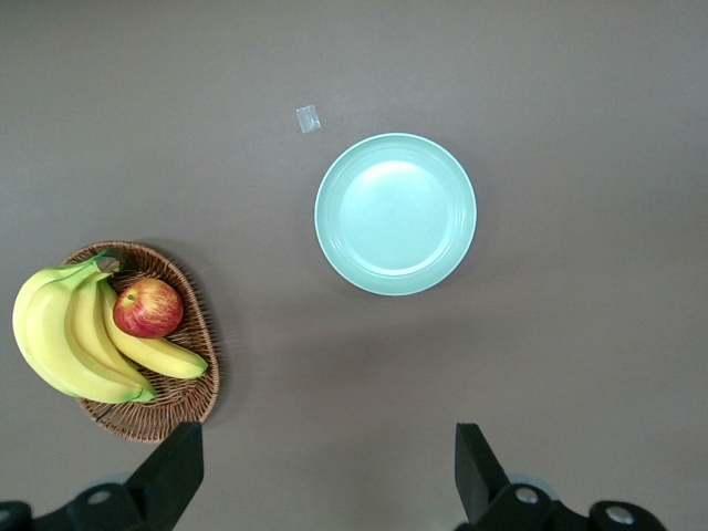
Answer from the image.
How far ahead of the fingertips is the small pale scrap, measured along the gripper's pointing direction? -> approximately 38.1 centimeters
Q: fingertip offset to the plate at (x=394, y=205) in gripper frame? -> right: 5.6 centimeters, then up: 11.0 centimeters, then forward: 38.5 centimeters
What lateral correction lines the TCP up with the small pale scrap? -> left: 5.1 centimeters
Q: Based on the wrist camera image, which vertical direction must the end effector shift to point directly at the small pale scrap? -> up
